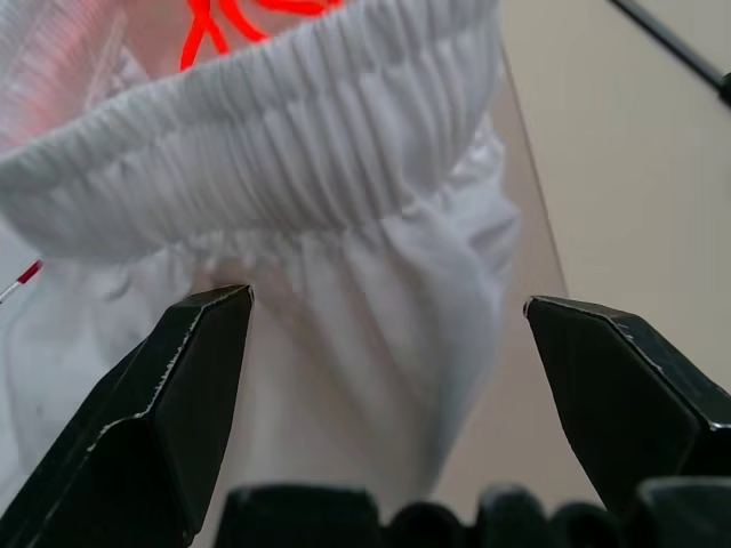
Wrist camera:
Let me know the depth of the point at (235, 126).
About 8.2 cm
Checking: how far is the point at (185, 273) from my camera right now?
About 10.2 cm
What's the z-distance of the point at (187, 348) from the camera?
About 6.8 cm
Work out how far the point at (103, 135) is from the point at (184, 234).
About 2.5 cm
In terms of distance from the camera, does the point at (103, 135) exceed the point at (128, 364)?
Yes
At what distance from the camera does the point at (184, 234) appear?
About 10.2 cm
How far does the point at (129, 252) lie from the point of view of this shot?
About 10.5 cm
